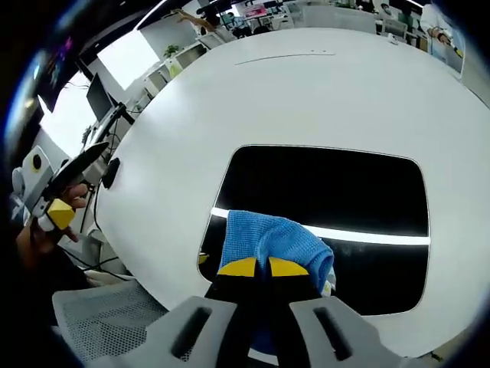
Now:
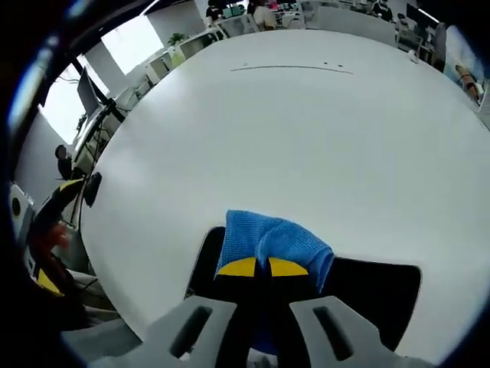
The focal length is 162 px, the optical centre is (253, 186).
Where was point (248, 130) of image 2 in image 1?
[255, 95]
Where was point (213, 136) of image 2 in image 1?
[228, 103]
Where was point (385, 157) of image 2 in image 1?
[361, 97]
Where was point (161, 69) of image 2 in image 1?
[160, 81]
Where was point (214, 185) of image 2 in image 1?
[234, 129]
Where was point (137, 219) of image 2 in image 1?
[162, 173]
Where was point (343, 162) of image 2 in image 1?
[328, 102]
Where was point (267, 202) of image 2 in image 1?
[276, 128]
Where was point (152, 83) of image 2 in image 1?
[152, 96]
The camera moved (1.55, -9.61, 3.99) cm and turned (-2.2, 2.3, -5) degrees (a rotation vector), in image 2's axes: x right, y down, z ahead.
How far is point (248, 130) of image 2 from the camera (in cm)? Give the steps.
In image 1: (255, 95)
Lens distortion: too large to triangulate
Depth by eye ≈ 21.1 cm
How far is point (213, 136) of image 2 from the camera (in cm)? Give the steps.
In image 1: (228, 103)
Lens distortion: too large to triangulate
Depth by eye ≈ 22.4 cm
